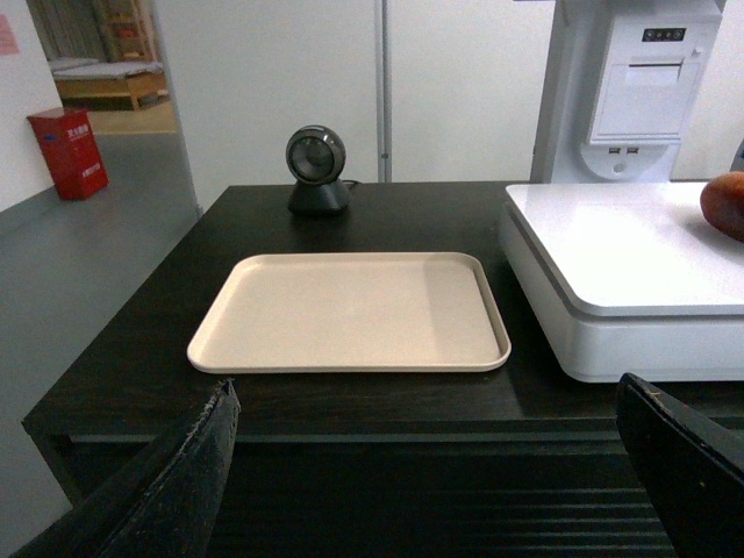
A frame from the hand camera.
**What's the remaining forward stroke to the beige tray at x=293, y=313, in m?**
roughly 0.350 m

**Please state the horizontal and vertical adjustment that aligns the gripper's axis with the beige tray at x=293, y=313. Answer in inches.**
left 4.1 in / down 8.3 in

